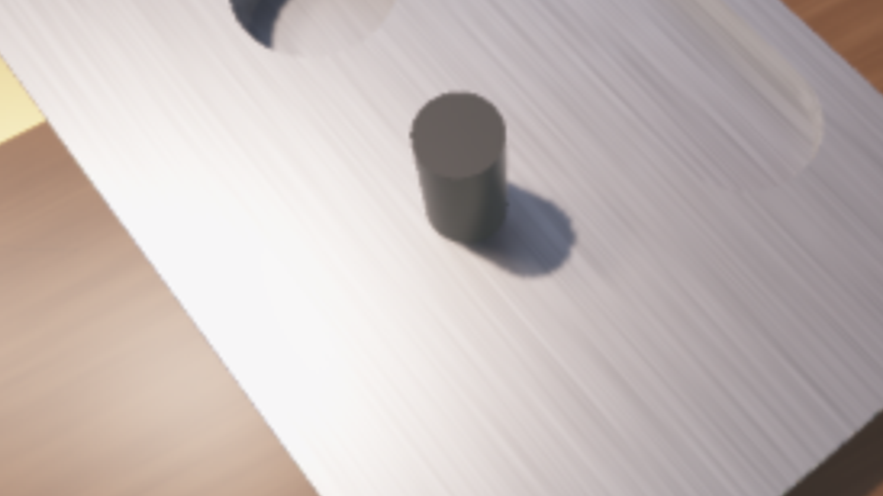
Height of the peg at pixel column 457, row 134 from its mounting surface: 0.035 m
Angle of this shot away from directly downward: 21°
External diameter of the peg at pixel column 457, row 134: 0.019 m
